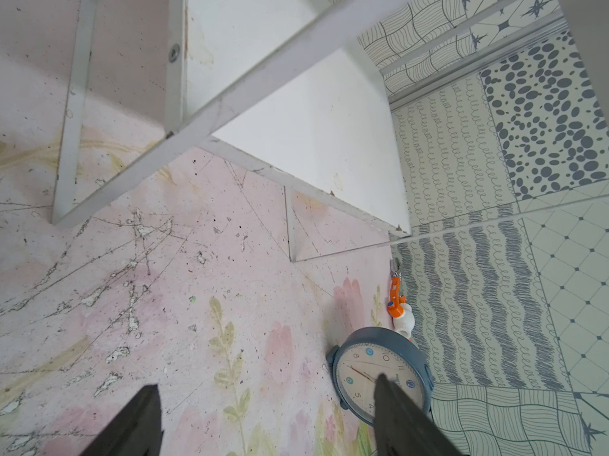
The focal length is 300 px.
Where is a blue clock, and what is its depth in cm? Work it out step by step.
Location: (375, 352)
Edge pixels: (334, 385), (426, 362)
Size in pixels = √((426 - 334)² + (385 - 362)²) = 95 px
Real size ≈ 12.9 cm
Distance = focal length · real size / size in pixels = 300 · 12.9 / 95 = 40.7 cm
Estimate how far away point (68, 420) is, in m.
0.202
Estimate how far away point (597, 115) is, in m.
0.590
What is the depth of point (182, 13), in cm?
13.3
